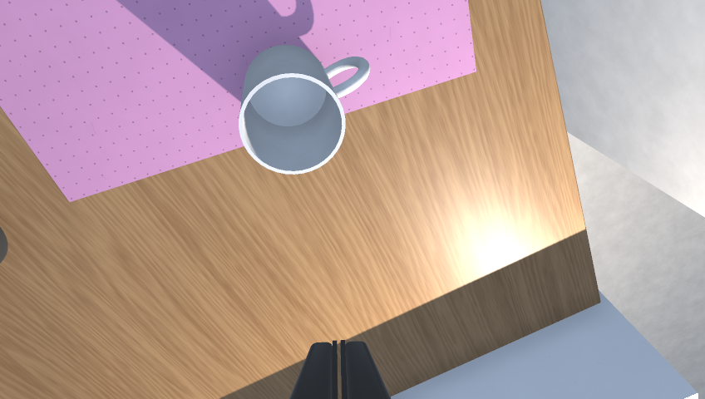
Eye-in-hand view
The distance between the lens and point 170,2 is 0.392 m.
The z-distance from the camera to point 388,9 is 0.426 m.
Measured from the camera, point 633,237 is 1.814 m away.
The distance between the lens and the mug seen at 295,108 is 0.454 m.
